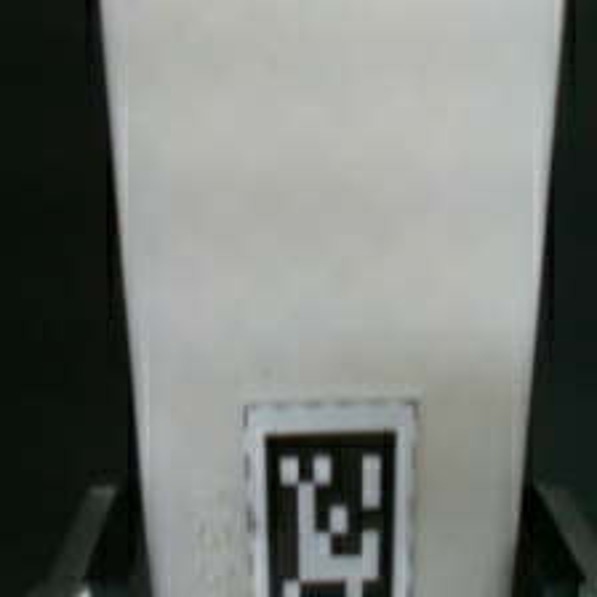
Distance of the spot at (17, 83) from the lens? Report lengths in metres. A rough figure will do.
Estimated at 0.20 m.

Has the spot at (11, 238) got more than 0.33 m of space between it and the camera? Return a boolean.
false

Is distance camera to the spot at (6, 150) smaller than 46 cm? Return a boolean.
true

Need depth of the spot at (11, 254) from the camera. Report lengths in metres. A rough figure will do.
Depth: 0.22 m.

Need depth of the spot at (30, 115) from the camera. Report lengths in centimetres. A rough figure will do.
The depth is 21 cm.

